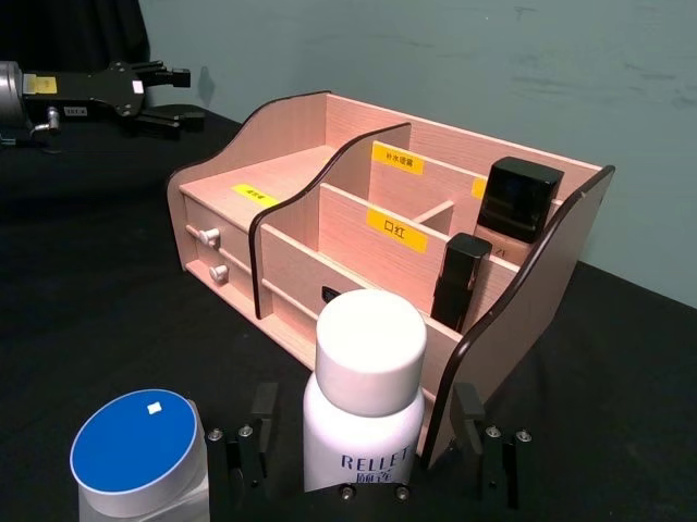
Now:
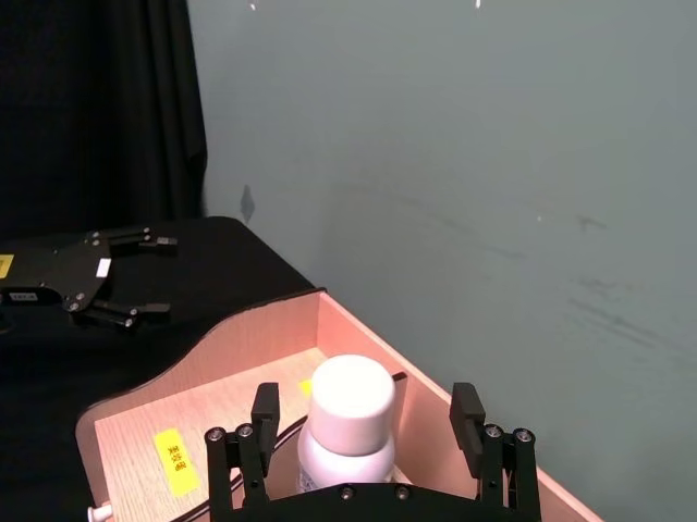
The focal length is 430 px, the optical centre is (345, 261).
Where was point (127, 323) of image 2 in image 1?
[175, 124]
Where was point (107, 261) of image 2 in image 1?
[138, 83]
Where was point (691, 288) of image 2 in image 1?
[591, 41]
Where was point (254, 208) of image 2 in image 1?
[214, 88]
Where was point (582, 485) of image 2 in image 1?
hidden
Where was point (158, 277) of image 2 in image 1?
[144, 147]
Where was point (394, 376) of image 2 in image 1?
[402, 124]
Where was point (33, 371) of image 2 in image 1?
[69, 210]
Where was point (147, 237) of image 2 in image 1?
[162, 68]
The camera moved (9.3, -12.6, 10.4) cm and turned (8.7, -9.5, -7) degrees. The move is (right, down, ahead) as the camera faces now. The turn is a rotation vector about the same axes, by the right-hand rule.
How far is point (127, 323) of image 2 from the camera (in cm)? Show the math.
Same point in image 1: (175, 124)
Lens distortion: small
Without the rotation = (175, 124) rotated by (-8.7, 9.5, 7) degrees = (270, 184)
Shift in x = 270 - 127 = 143 px
Pixels from centre = 270 - 345 = -75 px
Depth = (focal length * move right - pixels from centre * move ahead) / shift = (430 * 9.3 - (-75) * 10.4) / 143 = (3999 - (-780)) / 143 = 4779 / 143 = 33.4 cm
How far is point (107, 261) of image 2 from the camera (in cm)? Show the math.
Same point in image 1: (138, 83)
Lens distortion: small
Without the rotation = (138, 83) rotated by (-8.7, 9.5, 7) degrees = (244, 146)
Shift in x = 244 - 107 = 137 px
Pixels from centre = 244 - 345 = -101 px
Depth = (focal length * move right - pixels from centre * move ahead) / shift = (430 * 9.3 - (-101) * 10.4) / 137 = (3999 - (-1050.4)) / 137 = 5049.4 / 137 = 36.9 cm
